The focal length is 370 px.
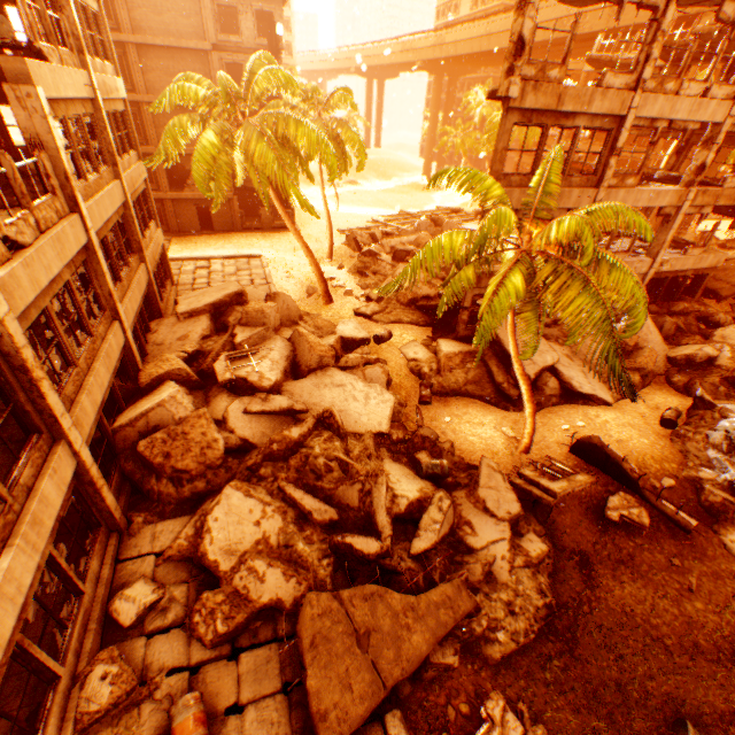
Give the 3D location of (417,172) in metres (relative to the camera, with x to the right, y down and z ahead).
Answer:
(10.48, -40.85, 77.12)

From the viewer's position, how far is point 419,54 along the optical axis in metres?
58.2

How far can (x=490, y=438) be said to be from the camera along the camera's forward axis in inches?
520

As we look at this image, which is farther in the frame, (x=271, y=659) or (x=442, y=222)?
(x=442, y=222)

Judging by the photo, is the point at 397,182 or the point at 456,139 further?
the point at 397,182

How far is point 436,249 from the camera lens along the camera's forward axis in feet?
28.8

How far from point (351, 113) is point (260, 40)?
186 ft

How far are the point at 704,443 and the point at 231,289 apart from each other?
18644 millimetres

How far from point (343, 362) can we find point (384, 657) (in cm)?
961

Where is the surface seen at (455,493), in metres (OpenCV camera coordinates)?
(2.54, 3.64, 10.62)

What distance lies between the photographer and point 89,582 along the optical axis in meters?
7.47

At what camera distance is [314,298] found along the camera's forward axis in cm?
2134

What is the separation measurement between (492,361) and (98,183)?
1494 centimetres

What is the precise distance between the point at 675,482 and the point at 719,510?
1.18 meters

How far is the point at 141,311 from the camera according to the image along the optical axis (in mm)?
14148

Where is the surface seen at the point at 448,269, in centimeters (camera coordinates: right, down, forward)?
(478, -579, 2169)

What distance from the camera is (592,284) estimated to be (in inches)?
309

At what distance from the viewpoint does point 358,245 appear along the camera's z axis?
89.9ft

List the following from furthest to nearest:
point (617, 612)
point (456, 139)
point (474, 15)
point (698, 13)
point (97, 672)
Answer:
point (474, 15)
point (456, 139)
point (698, 13)
point (617, 612)
point (97, 672)

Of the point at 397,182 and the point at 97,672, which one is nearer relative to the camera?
the point at 97,672

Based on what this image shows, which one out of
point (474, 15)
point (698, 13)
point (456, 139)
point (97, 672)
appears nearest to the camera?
point (97, 672)

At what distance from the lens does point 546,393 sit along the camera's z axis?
14391 mm

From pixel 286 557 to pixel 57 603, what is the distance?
181 inches
